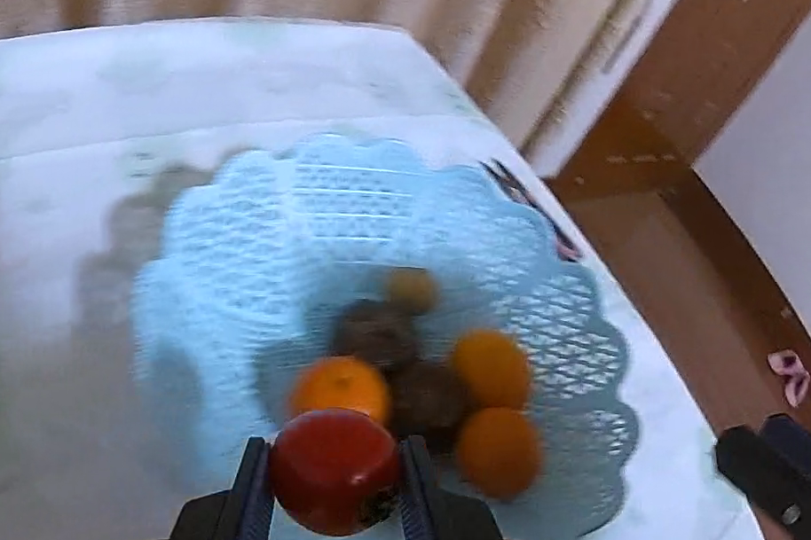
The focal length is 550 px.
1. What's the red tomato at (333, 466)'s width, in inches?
Maybe 1.1 in.
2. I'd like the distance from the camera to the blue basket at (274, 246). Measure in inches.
I'd say 10.0 in.
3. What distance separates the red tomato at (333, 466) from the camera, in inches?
I'd estimate 4.3 in.
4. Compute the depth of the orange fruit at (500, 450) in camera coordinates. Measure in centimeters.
20.4 cm, roughly.
